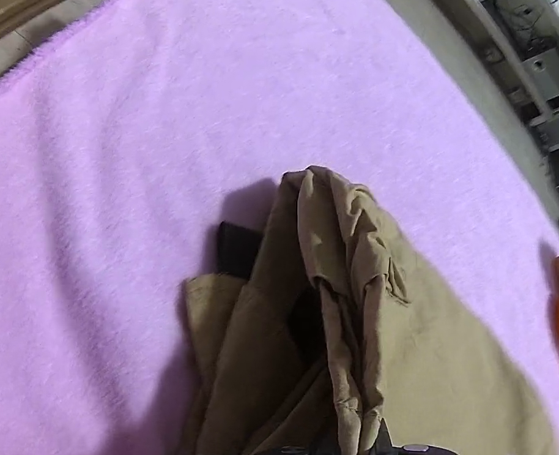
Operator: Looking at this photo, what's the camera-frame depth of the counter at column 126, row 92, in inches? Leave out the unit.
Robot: 8.5
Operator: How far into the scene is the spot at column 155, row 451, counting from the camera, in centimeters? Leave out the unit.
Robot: 15.8
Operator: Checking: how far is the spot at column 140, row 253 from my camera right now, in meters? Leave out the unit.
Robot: 0.190
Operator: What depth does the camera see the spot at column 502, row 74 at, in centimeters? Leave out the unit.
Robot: 212.3
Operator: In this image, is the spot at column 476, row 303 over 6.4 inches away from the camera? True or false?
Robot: True.
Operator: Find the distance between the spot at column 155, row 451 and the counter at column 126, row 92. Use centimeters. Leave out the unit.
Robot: 16.6
